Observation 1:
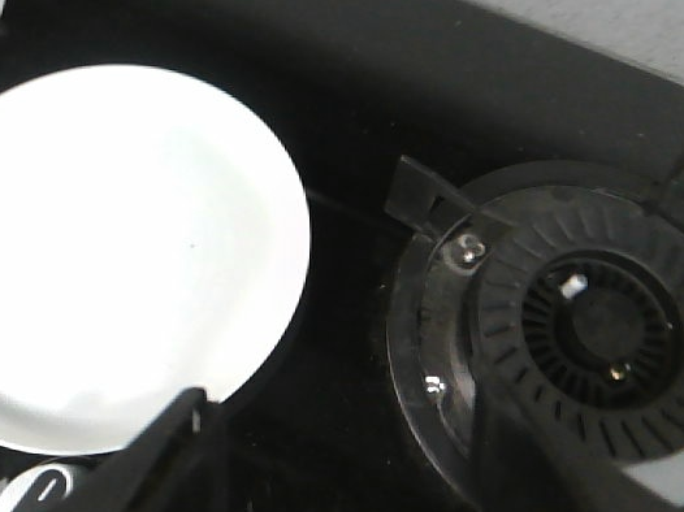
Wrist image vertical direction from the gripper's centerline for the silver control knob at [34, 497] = Down.
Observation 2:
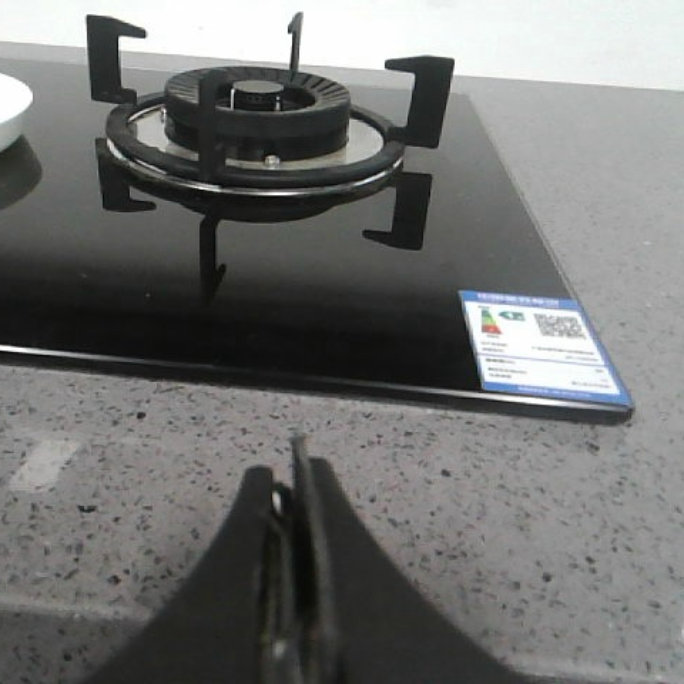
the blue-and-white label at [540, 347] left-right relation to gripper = Right.
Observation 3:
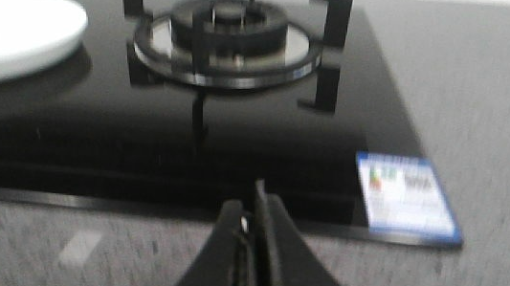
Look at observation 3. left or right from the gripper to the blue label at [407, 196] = Right.
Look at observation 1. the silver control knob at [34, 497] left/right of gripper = Left.
